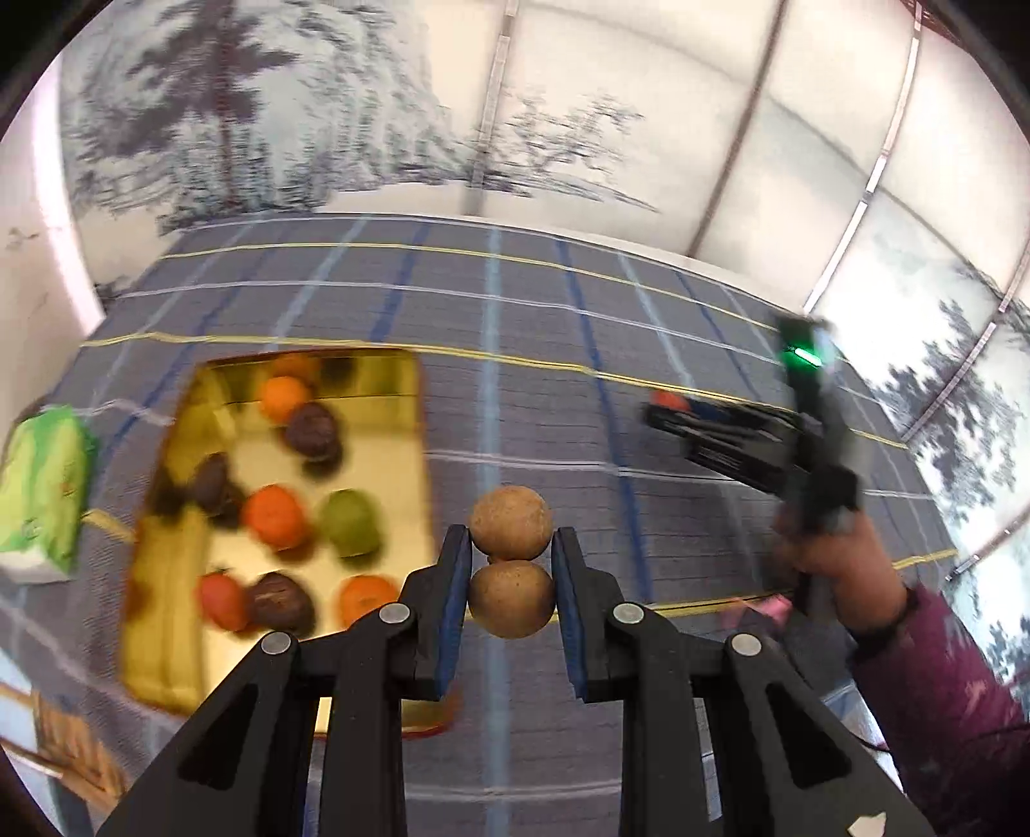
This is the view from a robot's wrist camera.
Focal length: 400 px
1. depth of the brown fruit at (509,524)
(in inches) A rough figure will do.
4
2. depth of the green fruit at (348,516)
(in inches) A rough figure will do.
8
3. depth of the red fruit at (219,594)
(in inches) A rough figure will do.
6
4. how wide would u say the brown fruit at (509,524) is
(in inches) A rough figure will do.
1
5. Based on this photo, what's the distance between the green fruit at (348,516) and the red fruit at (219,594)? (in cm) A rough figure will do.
9
